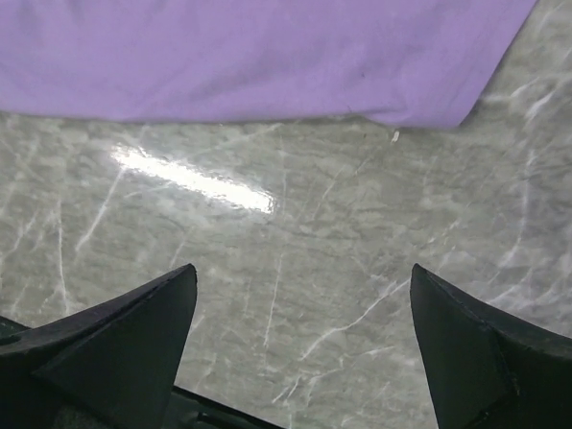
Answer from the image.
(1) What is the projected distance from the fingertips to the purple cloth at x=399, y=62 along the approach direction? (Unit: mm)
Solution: 165 mm.
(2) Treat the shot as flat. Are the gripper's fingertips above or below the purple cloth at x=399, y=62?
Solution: Below.
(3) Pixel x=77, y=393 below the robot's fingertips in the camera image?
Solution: Yes.
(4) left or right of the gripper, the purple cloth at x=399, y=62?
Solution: Right.
